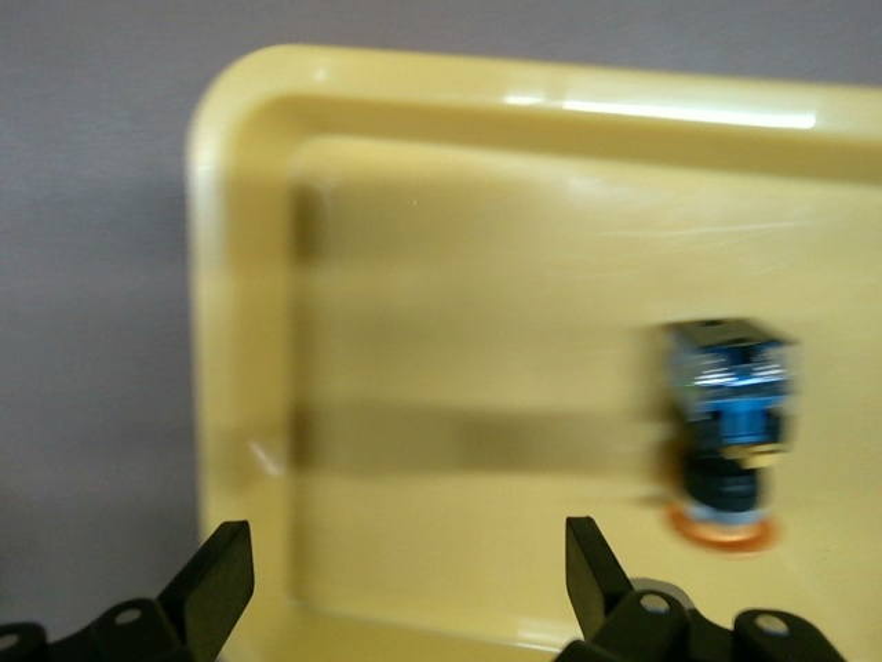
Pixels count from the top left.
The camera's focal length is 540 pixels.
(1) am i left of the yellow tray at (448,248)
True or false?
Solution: True.
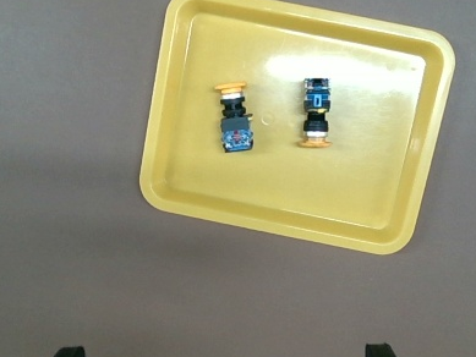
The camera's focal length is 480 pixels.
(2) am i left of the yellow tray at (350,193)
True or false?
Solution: True.
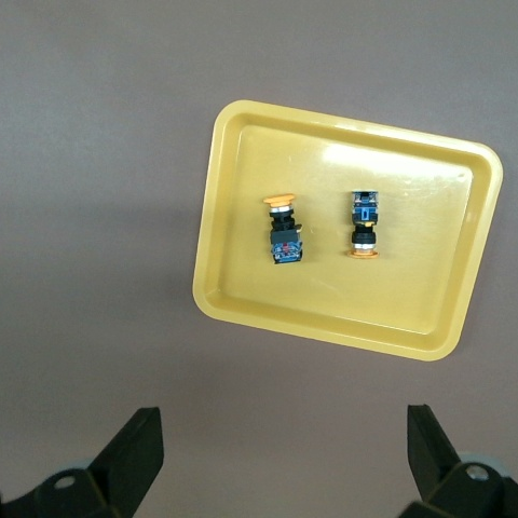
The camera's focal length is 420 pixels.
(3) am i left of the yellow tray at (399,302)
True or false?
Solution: True.
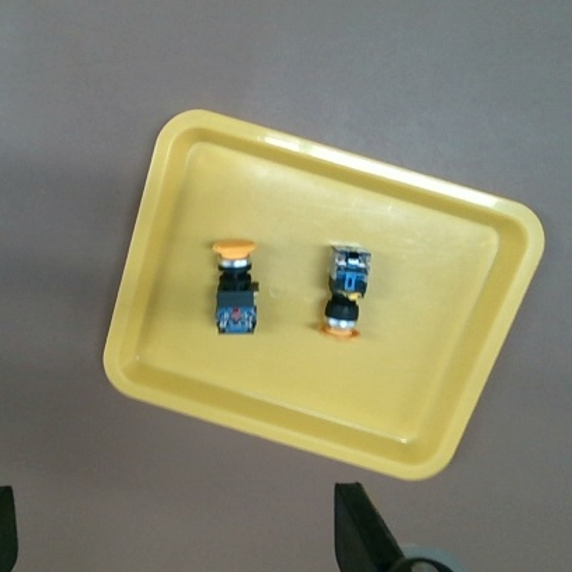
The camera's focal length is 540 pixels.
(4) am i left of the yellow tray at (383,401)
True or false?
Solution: True.
